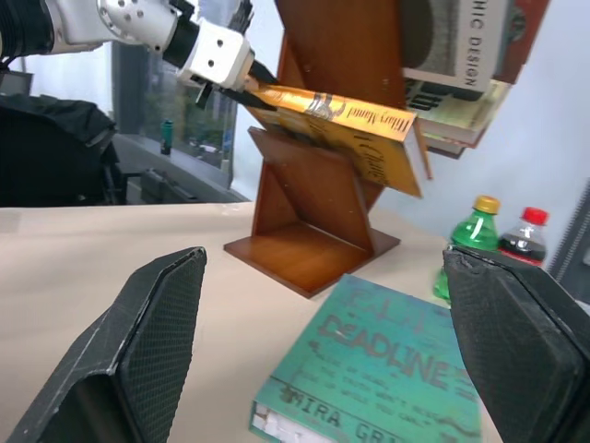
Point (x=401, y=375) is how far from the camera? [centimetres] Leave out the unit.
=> 32
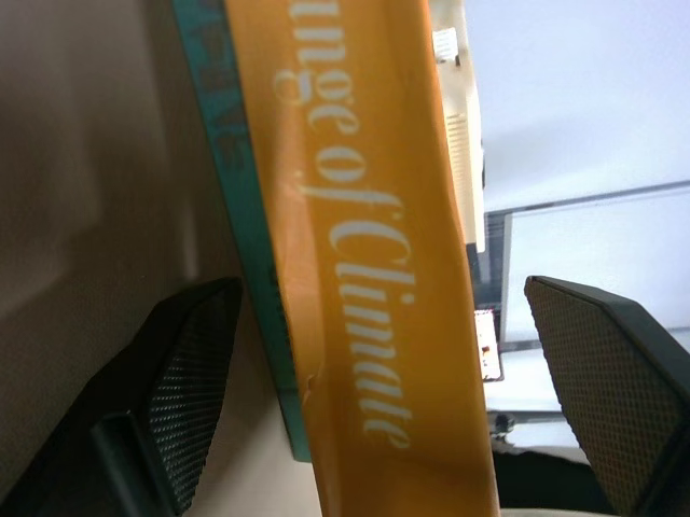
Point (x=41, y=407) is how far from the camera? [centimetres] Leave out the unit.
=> 7
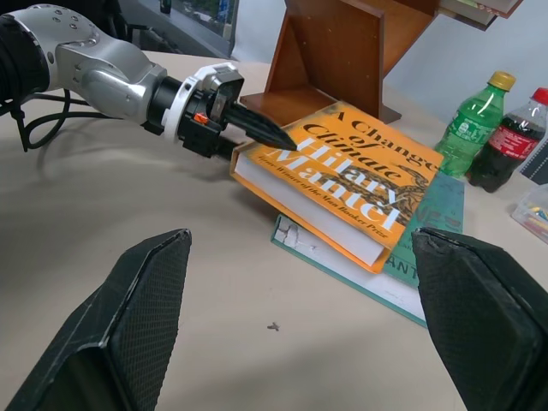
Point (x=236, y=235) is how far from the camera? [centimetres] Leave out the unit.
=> 32
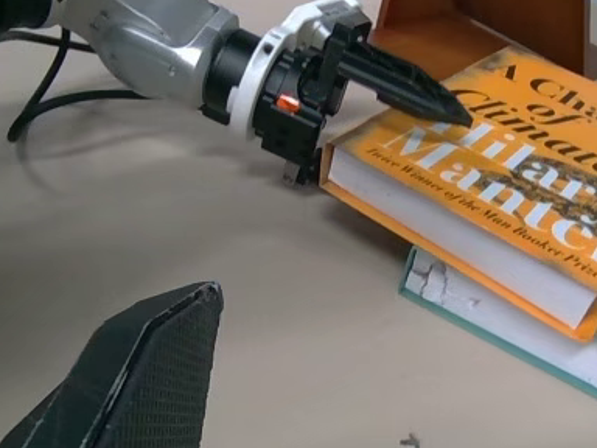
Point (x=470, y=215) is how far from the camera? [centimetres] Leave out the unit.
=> 29
